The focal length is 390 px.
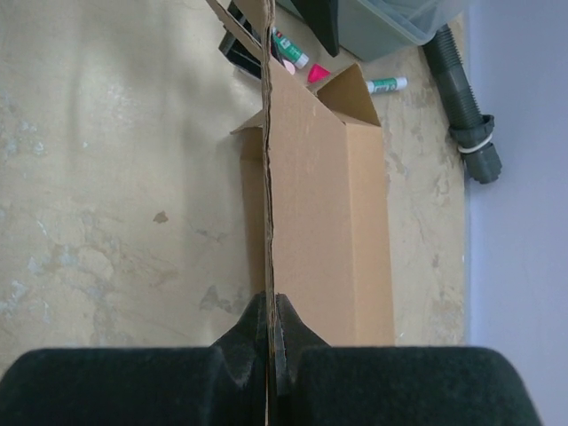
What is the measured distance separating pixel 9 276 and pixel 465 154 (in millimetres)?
674

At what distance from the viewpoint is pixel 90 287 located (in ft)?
1.352

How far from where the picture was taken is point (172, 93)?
46.5cm

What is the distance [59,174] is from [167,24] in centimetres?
22.2

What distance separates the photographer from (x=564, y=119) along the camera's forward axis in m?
0.593

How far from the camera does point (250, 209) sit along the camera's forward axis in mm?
501

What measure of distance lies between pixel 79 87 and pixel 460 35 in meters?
0.657

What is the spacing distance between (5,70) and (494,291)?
764 millimetres

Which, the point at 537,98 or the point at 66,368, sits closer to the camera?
the point at 66,368

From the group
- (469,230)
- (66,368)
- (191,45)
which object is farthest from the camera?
(469,230)

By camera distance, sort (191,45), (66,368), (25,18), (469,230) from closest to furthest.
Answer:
(66,368) → (25,18) → (191,45) → (469,230)

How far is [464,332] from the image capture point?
67.2 cm

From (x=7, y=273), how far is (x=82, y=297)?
75mm

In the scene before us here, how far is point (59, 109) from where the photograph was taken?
40.8cm

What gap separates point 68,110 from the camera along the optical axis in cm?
41.2

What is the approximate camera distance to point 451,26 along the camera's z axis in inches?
27.87

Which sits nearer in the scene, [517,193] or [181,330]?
[181,330]

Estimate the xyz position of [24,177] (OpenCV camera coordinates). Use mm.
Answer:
(-270, -36, 390)

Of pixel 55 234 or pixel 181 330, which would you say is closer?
pixel 55 234

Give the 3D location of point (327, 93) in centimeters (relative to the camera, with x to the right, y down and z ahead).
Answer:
(4.2, -11.5, 37.4)

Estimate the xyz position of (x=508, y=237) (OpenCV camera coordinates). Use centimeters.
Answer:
(37.9, 4.1, 65.3)

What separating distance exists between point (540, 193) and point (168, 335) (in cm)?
59.5

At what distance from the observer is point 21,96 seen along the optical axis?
1.288ft
